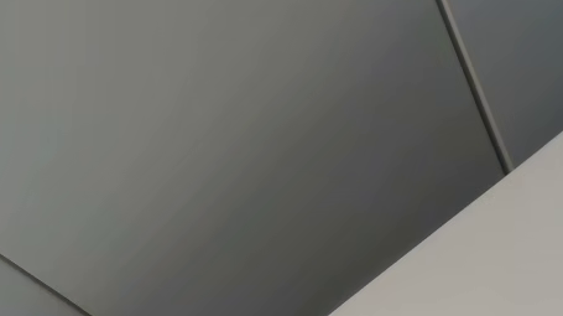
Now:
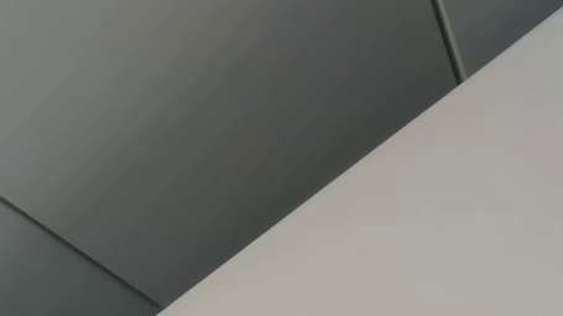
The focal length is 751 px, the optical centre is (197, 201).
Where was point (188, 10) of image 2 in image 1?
[237, 113]
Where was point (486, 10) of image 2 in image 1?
[529, 103]
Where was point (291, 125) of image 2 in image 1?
[339, 218]
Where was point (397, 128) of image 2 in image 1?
[446, 218]
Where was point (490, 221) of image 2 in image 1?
[547, 315]
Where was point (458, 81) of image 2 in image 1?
[505, 171]
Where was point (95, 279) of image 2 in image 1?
out of view
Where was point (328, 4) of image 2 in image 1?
[371, 102]
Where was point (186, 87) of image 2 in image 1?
[235, 185]
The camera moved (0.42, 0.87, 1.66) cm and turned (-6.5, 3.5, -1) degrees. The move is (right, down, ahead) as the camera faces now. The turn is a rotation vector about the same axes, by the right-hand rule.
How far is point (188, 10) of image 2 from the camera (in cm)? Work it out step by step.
Same point in image 1: (237, 113)
Lens distortion: small
Corrected for the turn = (237, 113) rotated by (6.5, -3.5, 1) degrees = (194, 26)
Parallax in y = 26 - 10 = 16 px
Pixels from centre = 26 - 201 = -175 px
Depth = (focal length × move down - pixels from centre × move ahead) / parallax = (751 × 0.87 - (-175) × 1.66) / 16 = (653.37 - (-290.5)) / 16 = 943.87 / 16 = 59.0 cm
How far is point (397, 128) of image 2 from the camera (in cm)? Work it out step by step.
Same point in image 1: (446, 218)
Lens distortion: small
Corrected for the turn = (446, 218) rotated by (6.5, -3.5, 1) degrees = (397, 137)
Parallax in y = 137 - 128 = 9 px, too small to triangulate
Depth ≈ 80.1 cm
